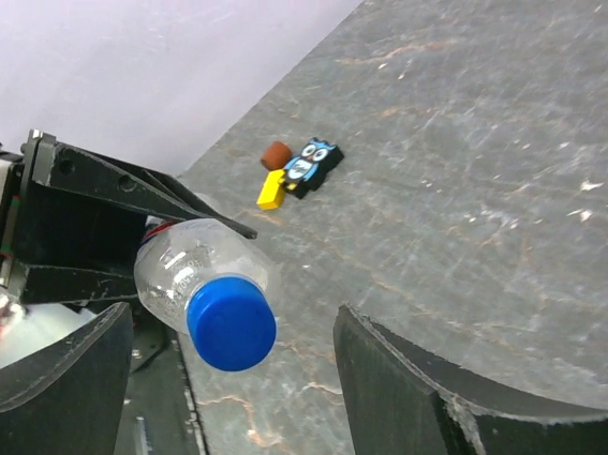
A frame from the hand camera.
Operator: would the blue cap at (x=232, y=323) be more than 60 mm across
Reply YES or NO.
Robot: NO.
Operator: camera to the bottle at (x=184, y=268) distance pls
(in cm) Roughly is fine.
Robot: 20 cm.
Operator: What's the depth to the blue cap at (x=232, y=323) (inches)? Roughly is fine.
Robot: 6 in.
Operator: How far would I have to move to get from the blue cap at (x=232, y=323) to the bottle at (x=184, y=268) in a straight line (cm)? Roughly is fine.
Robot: 5 cm.
